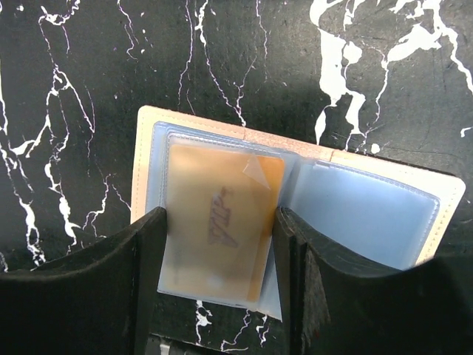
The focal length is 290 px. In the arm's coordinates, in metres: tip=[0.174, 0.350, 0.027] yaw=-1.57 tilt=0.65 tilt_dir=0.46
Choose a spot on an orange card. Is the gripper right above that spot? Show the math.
Orange card: at (222, 222)
Going straight down, the gripper lands at: (221, 213)
Error right in the picture ≈ 0.001 m
Error up in the picture ≈ -0.005 m
Picture right, in the arm's axes = (cos(yaw), sin(yaw)) = (cos(-1.57), sin(-1.57)) = (0.001, -1.000)
Picture up, in the arm's axes = (-sin(yaw), cos(yaw)) = (1.000, 0.001)
Move = error right × picture right + error up × picture up = 0.001 × (0.001, -1.000) + (-0.005) × (1.000, 0.001) = (-0.005, -0.001) m
Target = tip + move = (0.174, 0.350) + (-0.005, -0.001) = (0.169, 0.349) m
Distance to move = √((-0.005)² + (-0.001)²) = 0.005 m
Lined up (within 0.02 m)? 0.005 < 0.02, so yes
